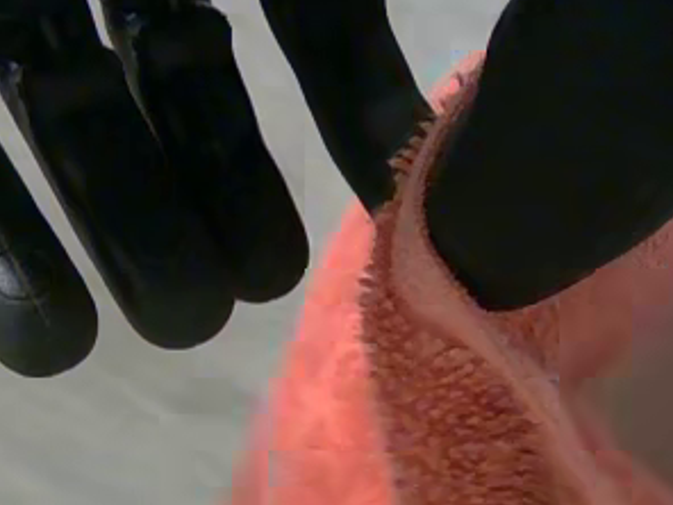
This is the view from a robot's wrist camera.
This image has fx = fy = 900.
the spot at pixel <17, 485> distance from lens: 58.5cm
range to the spot at pixel <203, 394>: 65.7cm
the spot at pixel <55, 399> / the spot at pixel <148, 492> distance: 9.4cm
the spot at pixel <17, 485> to the spot at pixel <130, 385> dist: 10.6cm
the spot at pixel <148, 492> range from camera: 62.1cm
dist the spot at pixel <30, 392> to the spot at pixel <114, 481>: 8.6cm
depth to the spot at pixel <55, 399>: 61.2cm
